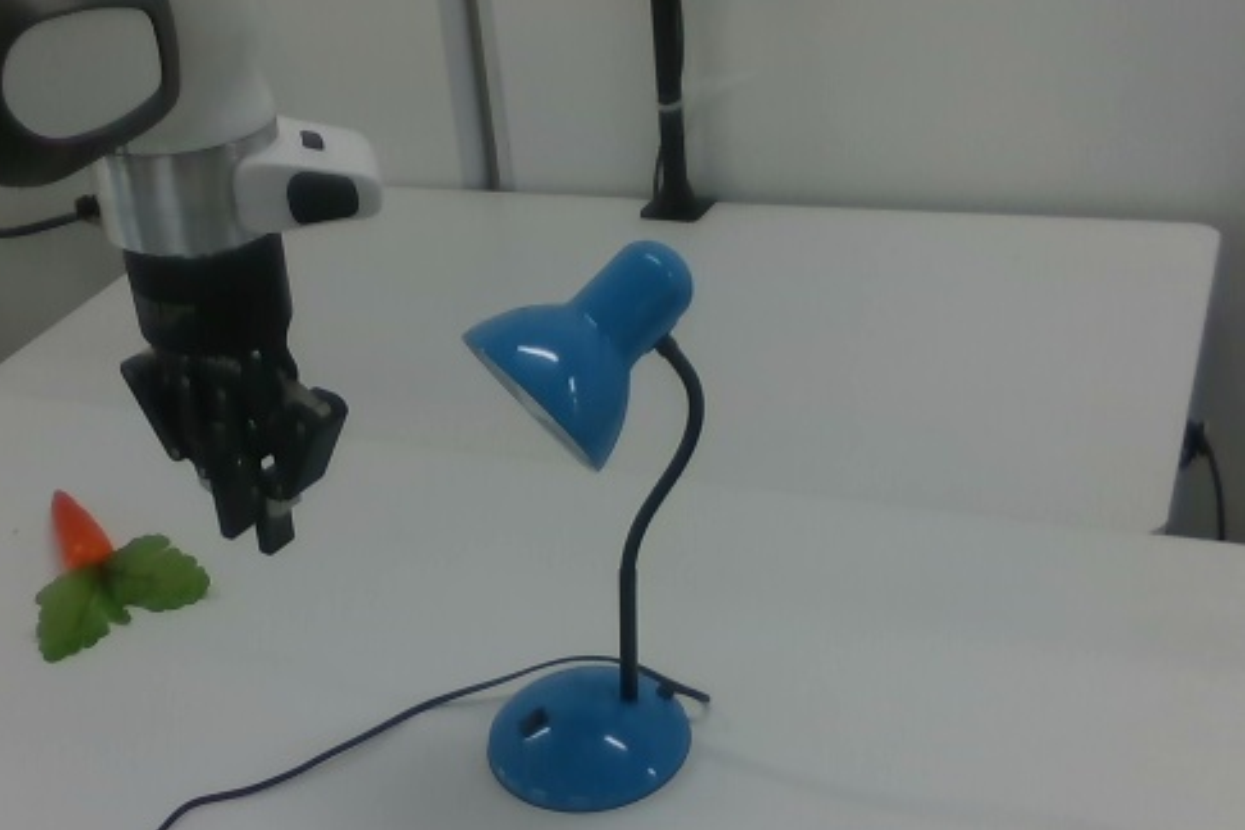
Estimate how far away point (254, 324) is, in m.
0.733
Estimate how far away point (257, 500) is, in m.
0.801
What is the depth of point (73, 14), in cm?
58.7
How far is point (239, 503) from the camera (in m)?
0.834
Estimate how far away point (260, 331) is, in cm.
73.7
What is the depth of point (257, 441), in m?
0.785
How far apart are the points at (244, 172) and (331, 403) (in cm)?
12.2
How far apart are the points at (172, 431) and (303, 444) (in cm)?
9.7
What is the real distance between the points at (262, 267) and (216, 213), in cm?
4.1
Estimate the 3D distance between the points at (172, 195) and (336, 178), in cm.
7.4
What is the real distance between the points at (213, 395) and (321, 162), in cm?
13.2
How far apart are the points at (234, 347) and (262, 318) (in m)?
0.019
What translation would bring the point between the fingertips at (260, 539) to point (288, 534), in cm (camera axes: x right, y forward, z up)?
1.8, -1.9, 0.3
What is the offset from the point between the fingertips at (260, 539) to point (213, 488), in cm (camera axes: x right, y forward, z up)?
-2.2, -1.8, 2.7
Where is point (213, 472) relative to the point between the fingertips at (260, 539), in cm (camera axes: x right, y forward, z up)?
-2.1, -2.3, 3.5
